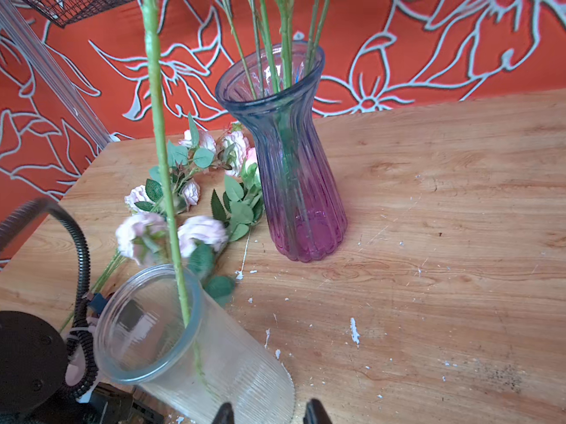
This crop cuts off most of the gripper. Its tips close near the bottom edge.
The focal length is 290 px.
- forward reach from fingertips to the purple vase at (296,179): 9.5 in
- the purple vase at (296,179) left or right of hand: Right
